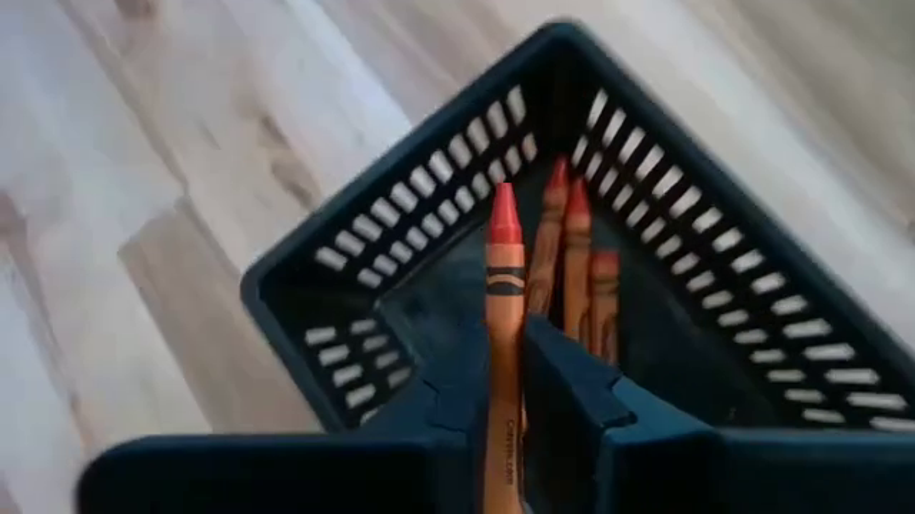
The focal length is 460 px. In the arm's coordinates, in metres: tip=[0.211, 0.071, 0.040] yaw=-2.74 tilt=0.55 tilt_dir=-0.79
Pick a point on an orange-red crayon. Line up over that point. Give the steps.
Orange-red crayon: at (503, 244)
Spot straight below the gripper: (531, 331)
Offset right in the picture ~ -0.001 m
Offset up in the picture ~ 0.021 m
Picture right, in the arm's axes = (cos(yaw), sin(yaw)) = (cos(-2.74), sin(-2.74)) = (-0.920, -0.391)
Picture up, in the arm's axes = (-sin(yaw), cos(yaw)) = (0.391, -0.920)
Move = offset right * picture right + offset up * picture up = -0.001 * (-0.920, -0.391) + 0.021 * (0.391, -0.920) = (0.009, -0.019) m
Goal = tip + move = (0.211, 0.071) + (0.009, -0.019) = (0.220, 0.052) m
Distance to move = sqrt(0.009**2 + (-0.019)**2) = 0.021 m
Lined up before moving (within 0.02 m)? 0.021 >= 0.02, so no
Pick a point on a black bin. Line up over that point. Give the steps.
Black bin: at (754, 344)
Spot straight below the gripper: (531, 331)
Offset right in the picture ~ 0.066 m
Offset up in the picture ~ -0.003 m
Picture right, in the arm's axes = (cos(yaw), sin(yaw)) = (cos(-2.74), sin(-2.74)) = (-0.920, -0.391)
Picture up, in the arm's axes = (-sin(yaw), cos(yaw)) = (0.391, -0.920)
Move = offset right * picture right + offset up * picture up = 0.066 * (-0.920, -0.391) + (-0.003) * (0.391, -0.920) = (-0.062, -0.023) m
Goal = tip + move = (0.211, 0.071) + (-0.062, -0.023) = (0.149, 0.048) m
Distance to move = sqrt((-0.062)**2 + (-0.023)**2) = 0.066 m
Lined up before moving (within 0.02 m)? 0.066 >= 0.02, so no
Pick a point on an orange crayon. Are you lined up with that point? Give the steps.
Orange crayon: at (605, 259)
Spot straight below the gripper: (531, 331)
Offset right in the picture ~ 0.025 m
Offset up in the picture ~ 0.024 m
Picture right, in the arm's axes = (cos(yaw), sin(yaw)) = (cos(-2.74), sin(-2.74)) = (-0.920, -0.391)
Picture up, in the arm's axes = (-sin(yaw), cos(yaw)) = (0.391, -0.920)
Move = offset right * picture right + offset up * picture up = 0.025 * (-0.920, -0.391) + 0.024 * (0.391, -0.920) = (-0.014, -0.032) m
Goal = tip + move = (0.211, 0.071) + (-0.014, -0.032) = (0.197, 0.039) m
Distance to move = sqrt((-0.014)**2 + (-0.032)**2) = 0.035 m
Lined up (within 0.02 m)? 0.035 >= 0.02, so no
